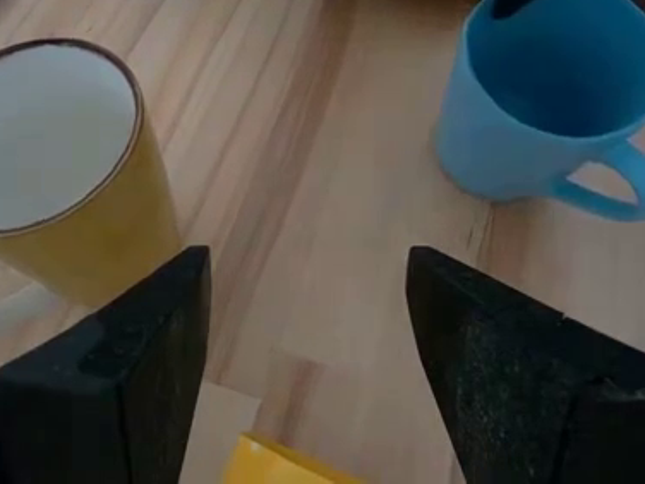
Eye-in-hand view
How big is the sideways gap from the hand to the blue mug located at (x=566, y=90), and which way? Tell me briefly. -> For the blue mug located at (x=566, y=90): 149 millimetres right.
If we only count the gripper's forward direction, how far is the blue mug located at (x=566, y=90) from the fingertips? Tell me briefly. -> Close to 199 millimetres.
